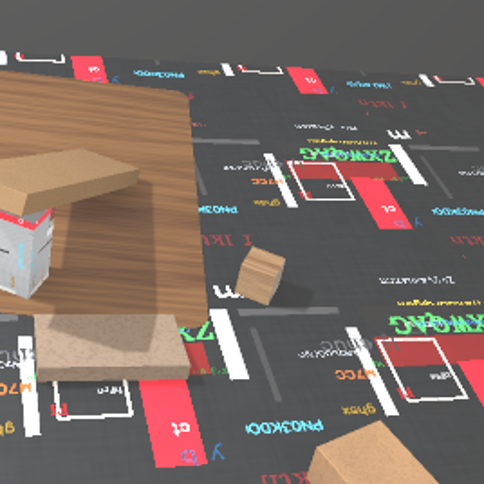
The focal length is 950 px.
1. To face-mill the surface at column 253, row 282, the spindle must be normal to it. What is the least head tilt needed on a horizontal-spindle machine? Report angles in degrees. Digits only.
1
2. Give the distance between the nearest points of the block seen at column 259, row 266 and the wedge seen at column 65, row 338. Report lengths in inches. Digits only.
2.5
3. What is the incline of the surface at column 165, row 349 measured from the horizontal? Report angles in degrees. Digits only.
11
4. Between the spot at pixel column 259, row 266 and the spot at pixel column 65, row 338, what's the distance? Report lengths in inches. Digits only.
6.9
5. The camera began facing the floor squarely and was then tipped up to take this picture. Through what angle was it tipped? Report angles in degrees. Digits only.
54
